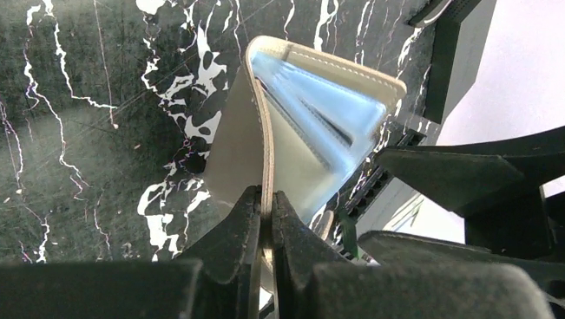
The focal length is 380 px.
From where the picture was taken, the blue card at pixel (328, 114) is about 161 mm away.
Between point (548, 153) and point (68, 117), the lens is nearest to point (68, 117).
Relative to the camera, point (349, 74) sits at a depth of 159 mm.
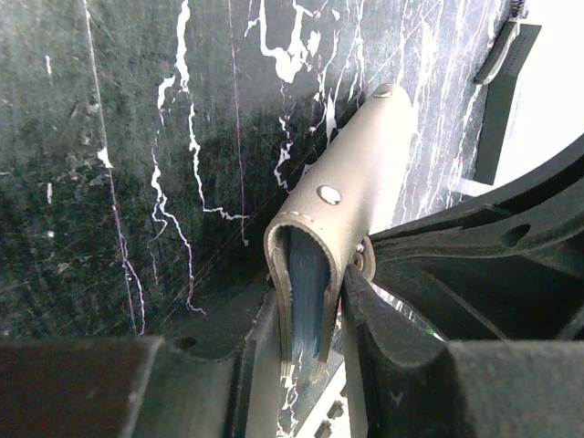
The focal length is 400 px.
From where the picture was taken, point (494, 176) is about 473 mm away.
Between point (161, 112) and the grey-brown card holder at pixel (350, 164), the lens is nearest to point (161, 112).
Relative to the camera, the pale blue credit card at pixel (307, 269) sits at a depth of 115 mm.
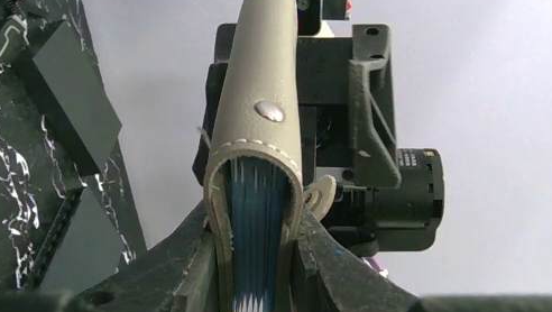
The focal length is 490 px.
From where the picture was taken, point (136, 199) is about 743 mm away.
Between point (316, 226) and the black block at pixel (65, 93), the lens is nearest to point (316, 226).
Relative to the camera, point (158, 134) sits at a depth of 714 mm.
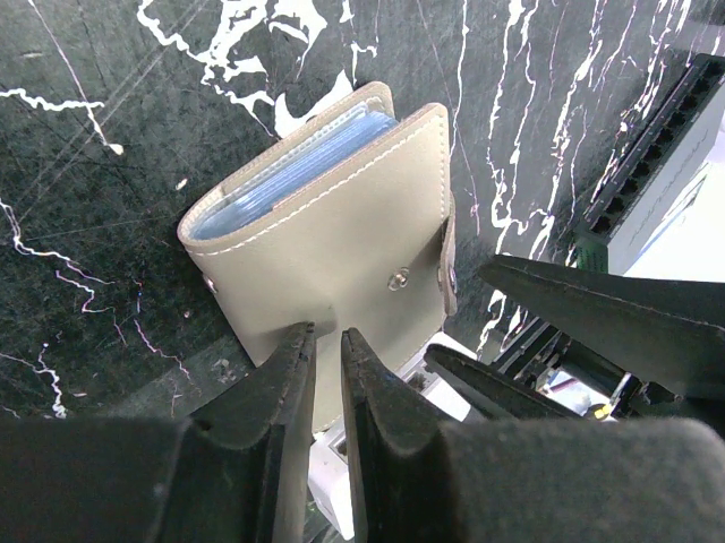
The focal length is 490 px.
From where the picture was taken, the grey-brown card holder at pixel (339, 227) is about 129 mm away.
Between point (78, 173) and point (578, 265), the lens is nearest to point (78, 173).
Relative to the camera, point (647, 181) sits at a depth of 339 mm.
